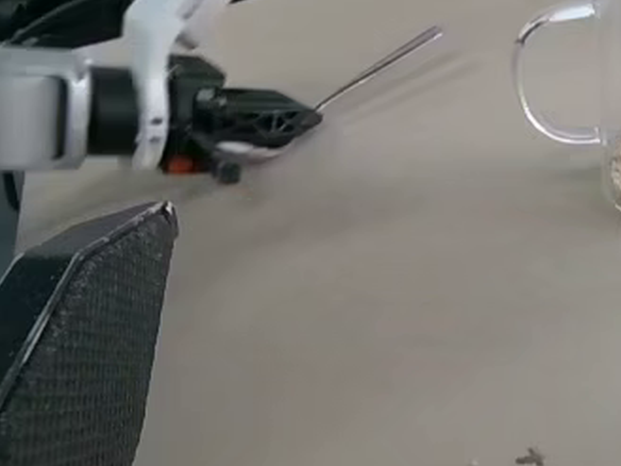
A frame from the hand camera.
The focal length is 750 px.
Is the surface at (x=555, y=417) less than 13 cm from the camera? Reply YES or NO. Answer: NO.
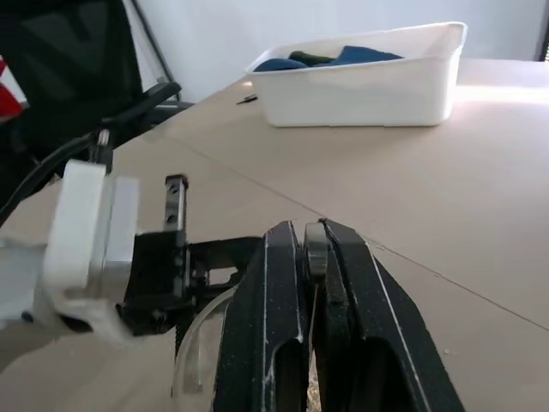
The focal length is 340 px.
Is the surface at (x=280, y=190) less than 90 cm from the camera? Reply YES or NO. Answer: YES.
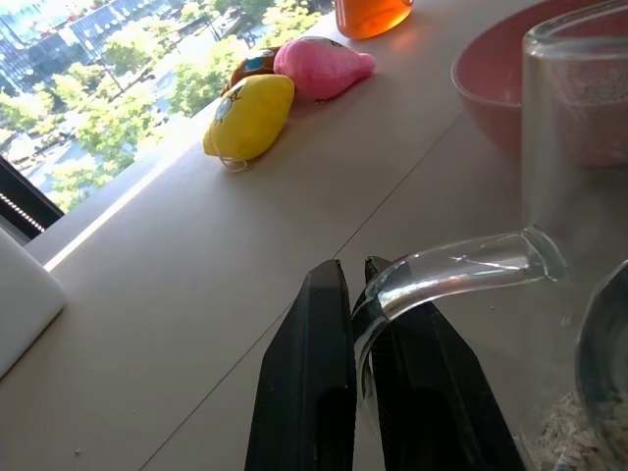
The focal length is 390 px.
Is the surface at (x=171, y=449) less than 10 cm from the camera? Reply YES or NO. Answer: NO.
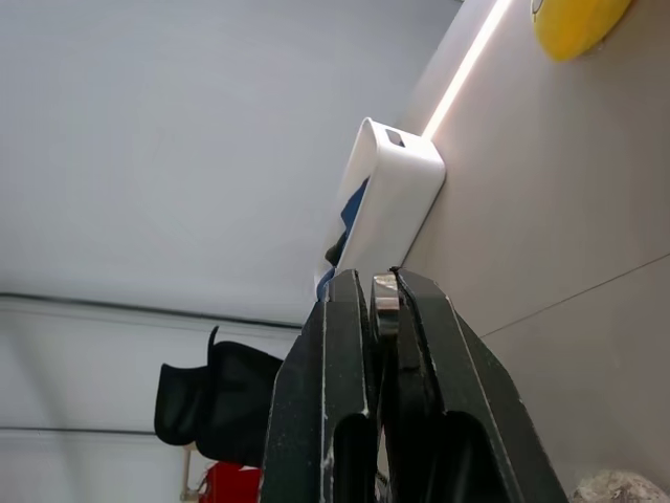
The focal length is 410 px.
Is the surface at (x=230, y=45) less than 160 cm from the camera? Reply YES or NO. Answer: YES.
